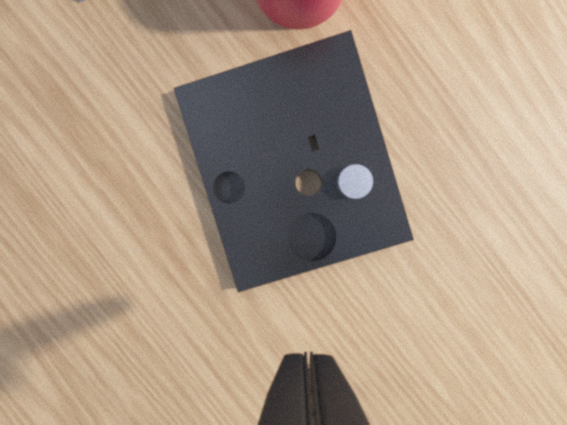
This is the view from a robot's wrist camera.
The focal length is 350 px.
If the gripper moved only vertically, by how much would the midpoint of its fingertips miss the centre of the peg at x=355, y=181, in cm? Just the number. 7.9
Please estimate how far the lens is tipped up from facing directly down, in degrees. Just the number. 3
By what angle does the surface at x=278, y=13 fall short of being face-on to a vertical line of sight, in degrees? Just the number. 90
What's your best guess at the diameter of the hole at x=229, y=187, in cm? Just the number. 2.2
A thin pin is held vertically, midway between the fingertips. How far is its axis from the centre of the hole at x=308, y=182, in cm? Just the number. 7.1
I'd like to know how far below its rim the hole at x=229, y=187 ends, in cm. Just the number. 1.2
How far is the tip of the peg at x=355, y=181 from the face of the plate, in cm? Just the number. 1.1
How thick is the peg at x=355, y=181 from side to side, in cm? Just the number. 2.2
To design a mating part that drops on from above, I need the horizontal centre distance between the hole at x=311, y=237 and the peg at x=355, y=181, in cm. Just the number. 4.7
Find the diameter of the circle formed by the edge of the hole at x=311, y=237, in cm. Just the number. 3.4
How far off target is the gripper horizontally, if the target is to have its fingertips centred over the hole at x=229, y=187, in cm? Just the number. 8.4
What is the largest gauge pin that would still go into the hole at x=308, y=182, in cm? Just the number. 1.8
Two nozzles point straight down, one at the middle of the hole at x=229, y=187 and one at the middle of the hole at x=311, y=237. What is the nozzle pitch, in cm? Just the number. 6.6
